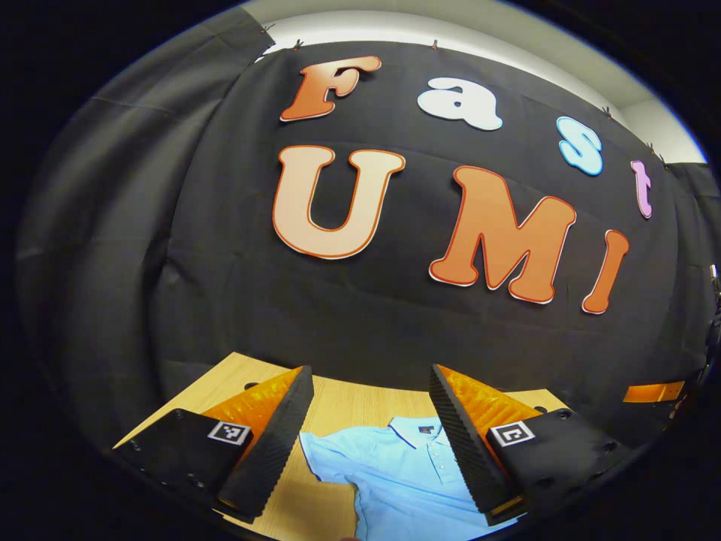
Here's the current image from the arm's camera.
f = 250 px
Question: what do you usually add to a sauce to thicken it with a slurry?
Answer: cornstarch mixed with cold water

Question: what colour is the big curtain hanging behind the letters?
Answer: black

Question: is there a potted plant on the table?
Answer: no, there's no potted plant on the table.

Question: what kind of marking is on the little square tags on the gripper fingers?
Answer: they have a blocky black and white pattern, like a printed code marker.

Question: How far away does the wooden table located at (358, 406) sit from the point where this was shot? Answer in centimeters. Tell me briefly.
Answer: Estimated at 51.9 centimetres.

